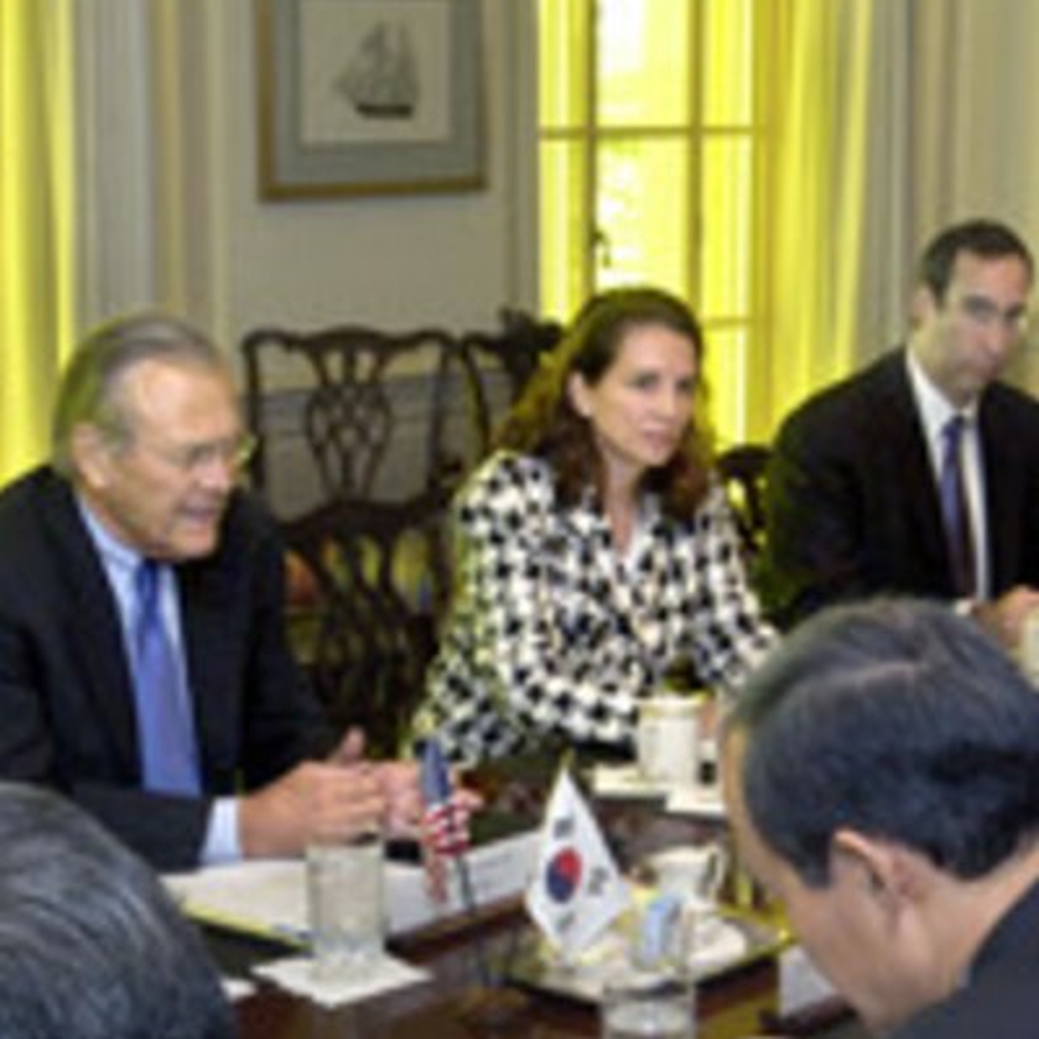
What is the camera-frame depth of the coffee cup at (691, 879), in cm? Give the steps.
Edges: (647, 875), (726, 875)
Physical span parallel to the image plane ~ 8.0 cm
Apparent span = 726 - 647 = 79 px
Focal length ~ 2670 px
Depth = focal length * physical span / apparent span = 2670 * 8.0 / 79 = 270.4 cm
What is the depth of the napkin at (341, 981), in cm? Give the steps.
Edges: (254, 977), (425, 971)
Physical span parallel to the image plane ~ 16.1 cm
Apparent span = sqrt((425 - 254)**2 + (977 - 971)**2) = 171 px
Depth = focal length * physical span / apparent span = 2670 * 16.1 / 171 = 251.4 cm
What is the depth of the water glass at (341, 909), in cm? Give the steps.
Edges: (342, 843), (351, 978)
Physical span parallel to the image plane ~ 12.7 cm
Apparent span = sqrt((351 - 342)**2 + (978 - 843)**2) = 135 px
Depth = focal length * physical span / apparent span = 2670 * 12.7 / 135 = 251.2 cm
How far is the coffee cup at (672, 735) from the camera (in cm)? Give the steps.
Edges: (668, 693), (668, 788)
Physical span parallel to the image plane ~ 11.4 cm
Apparent span = 788 - 693 = 95 px
Depth = focal length * physical span / apparent span = 2670 * 11.4 / 95 = 320.4 cm
